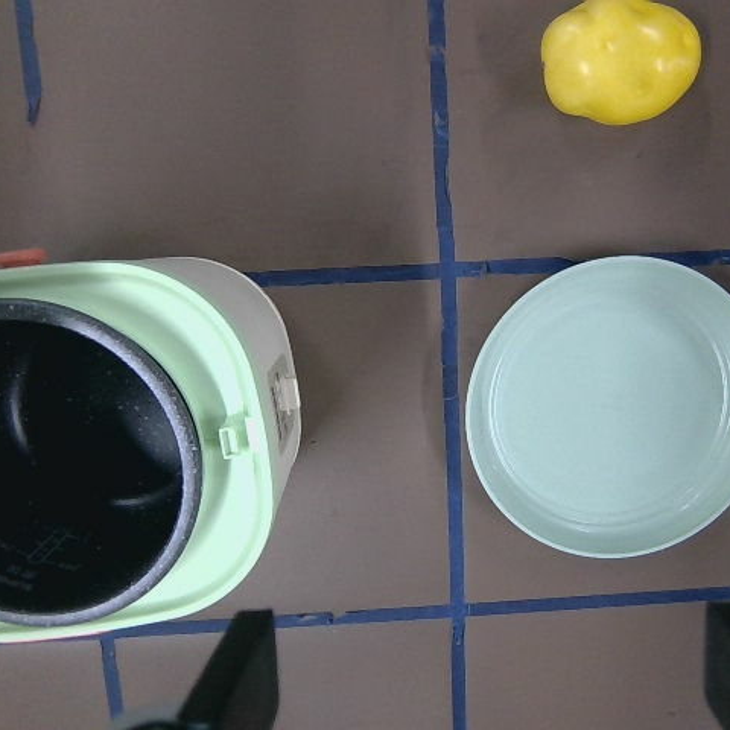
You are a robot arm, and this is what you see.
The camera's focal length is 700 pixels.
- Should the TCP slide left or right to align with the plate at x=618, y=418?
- Right
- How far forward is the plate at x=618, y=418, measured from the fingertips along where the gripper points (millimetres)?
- About 310 millimetres
